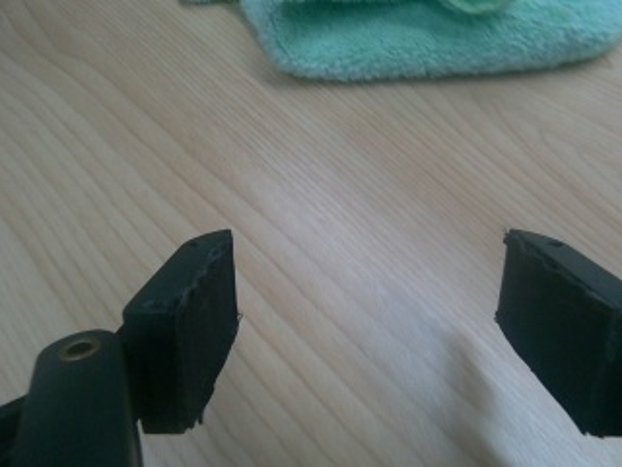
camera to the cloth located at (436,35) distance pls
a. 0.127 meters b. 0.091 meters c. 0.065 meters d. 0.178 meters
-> d.
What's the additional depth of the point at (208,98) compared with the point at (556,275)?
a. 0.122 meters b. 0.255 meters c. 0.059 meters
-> a.
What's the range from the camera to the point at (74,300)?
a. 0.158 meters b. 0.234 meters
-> a.
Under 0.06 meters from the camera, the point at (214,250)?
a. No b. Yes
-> a.
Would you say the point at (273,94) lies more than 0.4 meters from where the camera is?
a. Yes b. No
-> b.
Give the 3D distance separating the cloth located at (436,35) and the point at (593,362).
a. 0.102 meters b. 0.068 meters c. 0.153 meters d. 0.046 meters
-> c.
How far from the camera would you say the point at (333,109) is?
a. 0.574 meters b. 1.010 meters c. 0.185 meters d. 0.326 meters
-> c.
